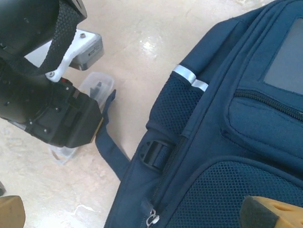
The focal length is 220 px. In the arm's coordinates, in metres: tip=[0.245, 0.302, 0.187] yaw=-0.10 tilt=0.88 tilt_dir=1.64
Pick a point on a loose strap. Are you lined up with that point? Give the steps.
Loose strap: at (113, 151)
Going straight down, the gripper lands at: (154, 212)
Error right in the picture ≈ -0.061 m
Error up in the picture ≈ 0.076 m
Picture right, in the arm's axes = (cos(yaw), sin(yaw)) = (cos(-0.10), sin(-0.10)) = (0.995, -0.100)
Picture up, in the arm's axes = (-sin(yaw), cos(yaw)) = (0.100, 0.995)
Move = error right × picture right + error up × picture up = -0.061 × (0.995, -0.100) + 0.076 × (0.100, 0.995) = (-0.053, 0.082) m
Target = tip + move = (0.245, 0.302) + (-0.053, 0.082) = (0.192, 0.384) m
Distance to move = √((-0.053)² + 0.082²) = 0.098 m
Lined up (within 0.02 m)? 0.098 ≥ 0.02, so no
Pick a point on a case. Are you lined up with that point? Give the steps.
Case: at (97, 86)
Going straight down, the gripper lands at: (154, 212)
Error right in the picture ≈ -0.087 m
Error up in the picture ≈ 0.176 m
Picture right, in the arm's axes = (cos(yaw), sin(yaw)) = (cos(-0.10), sin(-0.10)) = (0.995, -0.100)
Picture up, in the arm's axes = (-sin(yaw), cos(yaw)) = (0.100, 0.995)
Move = error right × picture right + error up × picture up = -0.087 × (0.995, -0.100) + 0.176 × (0.100, 0.995) = (-0.069, 0.184) m
Target = tip + move = (0.245, 0.302) + (-0.069, 0.184) = (0.176, 0.486) m
Distance to move = √((-0.069)² + 0.184²) = 0.197 m
Lined up (within 0.02 m)? 0.197 ≥ 0.02, so no
